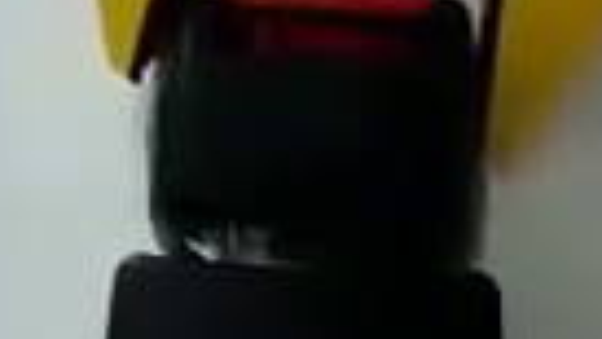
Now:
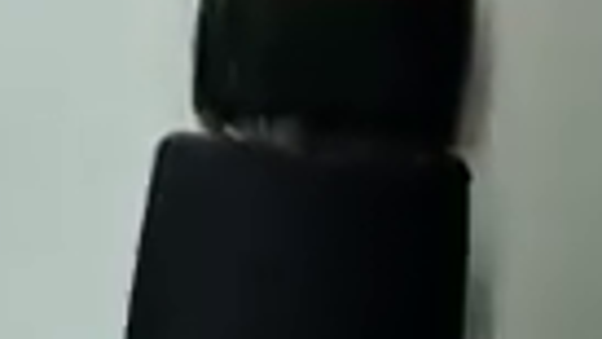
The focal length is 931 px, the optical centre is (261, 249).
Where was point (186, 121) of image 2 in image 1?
[143, 233]
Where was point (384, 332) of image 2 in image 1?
out of view
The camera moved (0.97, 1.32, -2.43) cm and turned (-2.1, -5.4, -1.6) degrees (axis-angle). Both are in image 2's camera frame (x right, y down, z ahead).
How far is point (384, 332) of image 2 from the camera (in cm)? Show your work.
In image 1: out of view, so can't triangulate
Estimated depth ≈ 12.9 cm
